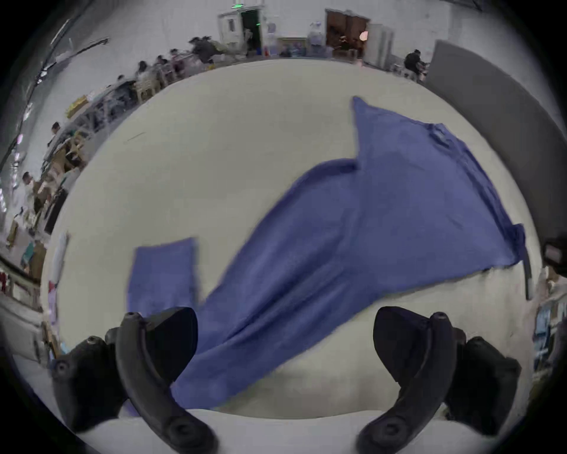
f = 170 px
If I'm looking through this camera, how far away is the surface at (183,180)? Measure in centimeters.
21.0

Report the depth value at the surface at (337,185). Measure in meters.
0.196

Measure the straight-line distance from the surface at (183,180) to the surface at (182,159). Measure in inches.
2.4

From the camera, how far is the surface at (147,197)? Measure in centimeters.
20.4

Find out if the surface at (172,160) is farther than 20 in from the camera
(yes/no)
no

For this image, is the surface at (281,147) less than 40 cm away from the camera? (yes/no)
yes

